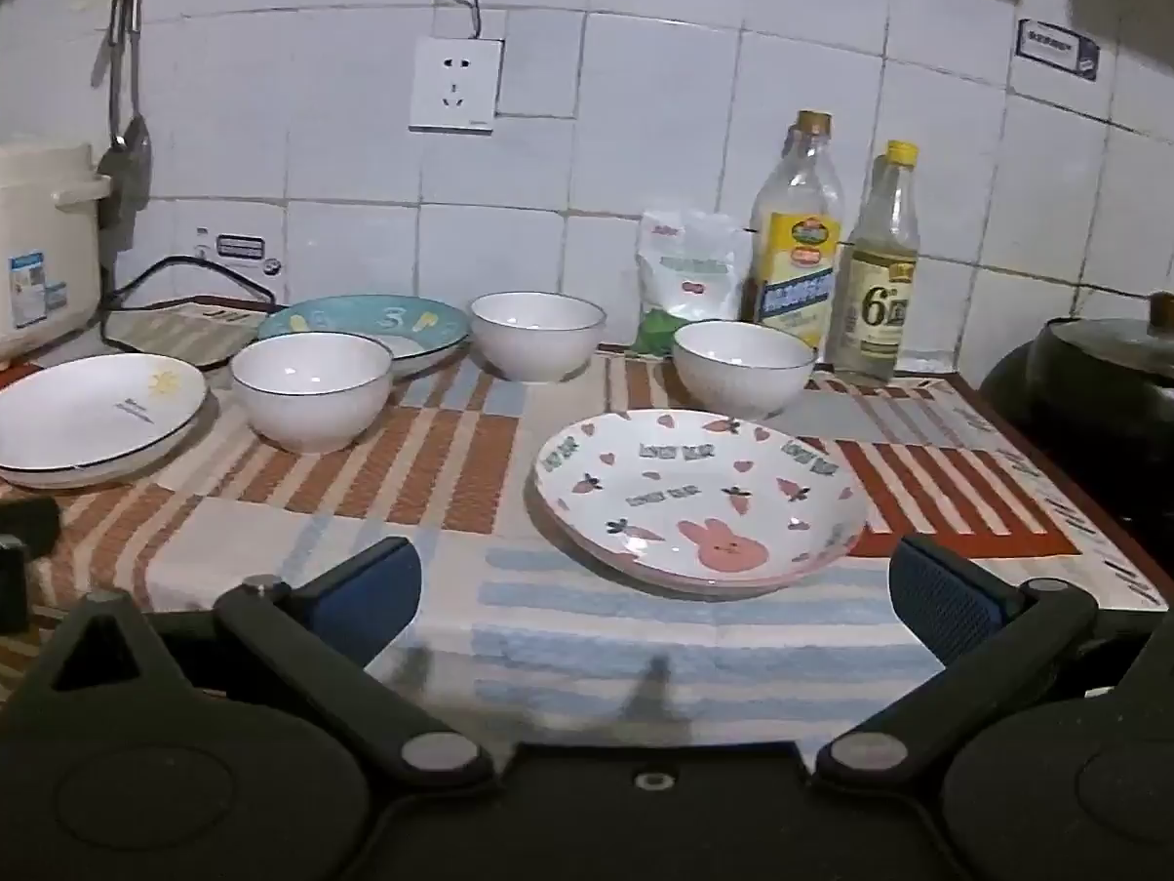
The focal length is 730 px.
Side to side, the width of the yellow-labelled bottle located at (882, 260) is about 69 millimeters.
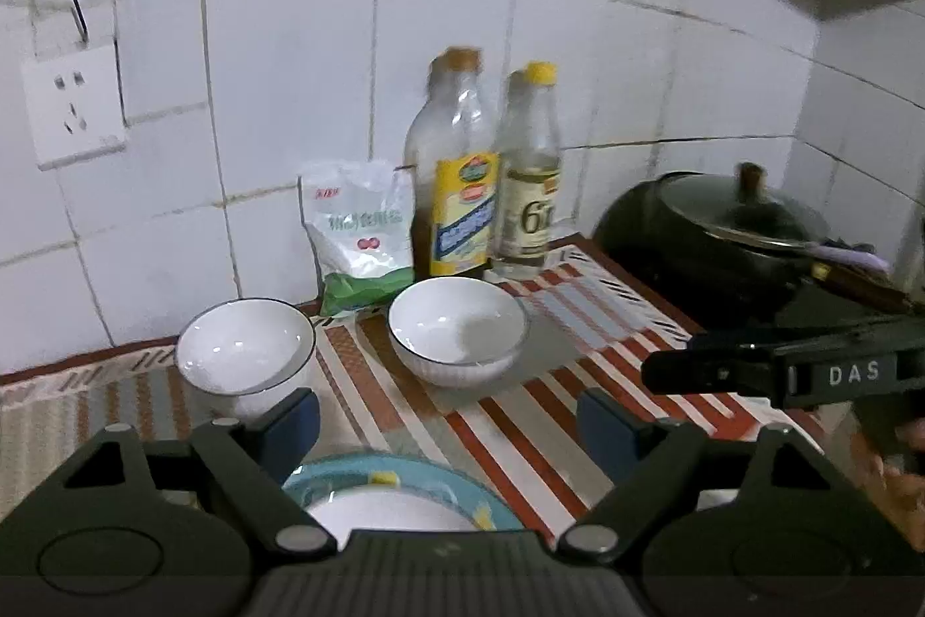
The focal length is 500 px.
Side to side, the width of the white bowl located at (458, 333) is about 117 millimeters.
